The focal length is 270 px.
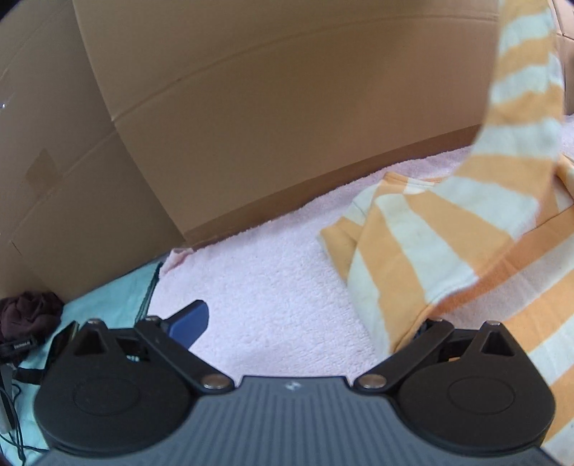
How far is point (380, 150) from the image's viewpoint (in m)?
0.255

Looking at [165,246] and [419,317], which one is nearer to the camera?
[419,317]

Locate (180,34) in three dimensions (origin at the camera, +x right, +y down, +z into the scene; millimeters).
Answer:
(-94, -166, 153)

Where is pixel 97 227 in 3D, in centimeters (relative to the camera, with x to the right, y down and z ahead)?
(-25.2, -1.5, 26.9)

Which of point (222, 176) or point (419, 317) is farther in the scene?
point (222, 176)

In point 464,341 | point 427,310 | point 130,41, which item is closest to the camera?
point 464,341

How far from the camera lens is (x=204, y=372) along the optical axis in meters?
0.062

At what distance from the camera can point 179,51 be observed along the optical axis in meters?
0.161

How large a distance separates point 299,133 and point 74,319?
399 mm

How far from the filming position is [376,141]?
0.812ft

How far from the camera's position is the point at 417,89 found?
0.219m

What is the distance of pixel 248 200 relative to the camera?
0.253 metres

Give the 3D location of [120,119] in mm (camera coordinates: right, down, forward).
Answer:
(-152, -103, 177)

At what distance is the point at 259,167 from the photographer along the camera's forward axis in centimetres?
23.7

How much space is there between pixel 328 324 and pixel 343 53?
220mm

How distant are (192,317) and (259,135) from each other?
0.166 meters

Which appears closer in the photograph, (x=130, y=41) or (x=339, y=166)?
(x=130, y=41)

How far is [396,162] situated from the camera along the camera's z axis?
0.268 m

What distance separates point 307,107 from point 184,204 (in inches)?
5.70

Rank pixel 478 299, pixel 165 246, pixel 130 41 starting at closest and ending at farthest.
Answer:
1. pixel 478 299
2. pixel 130 41
3. pixel 165 246

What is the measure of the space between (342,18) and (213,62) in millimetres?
118

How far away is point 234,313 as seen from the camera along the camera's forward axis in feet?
0.623

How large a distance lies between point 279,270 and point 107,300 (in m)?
0.254
